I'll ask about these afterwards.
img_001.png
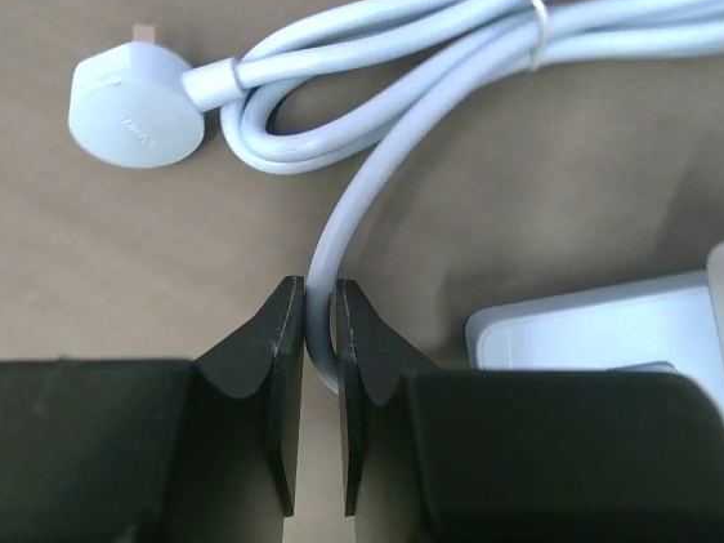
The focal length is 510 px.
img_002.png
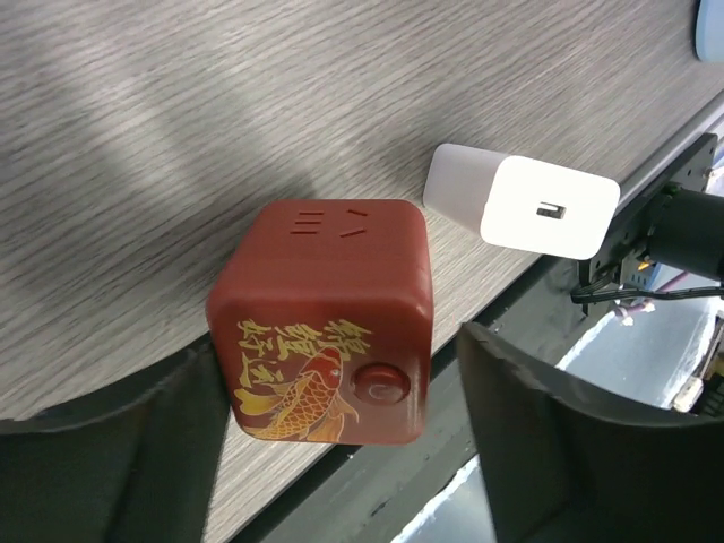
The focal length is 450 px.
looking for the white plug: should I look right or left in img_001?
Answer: left
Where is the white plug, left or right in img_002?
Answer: right
